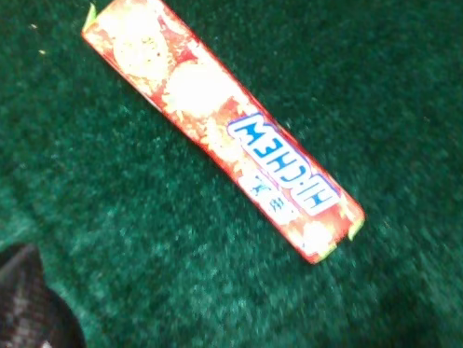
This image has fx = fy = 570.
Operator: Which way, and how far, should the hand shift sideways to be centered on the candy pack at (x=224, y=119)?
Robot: 1.0 centimetres left
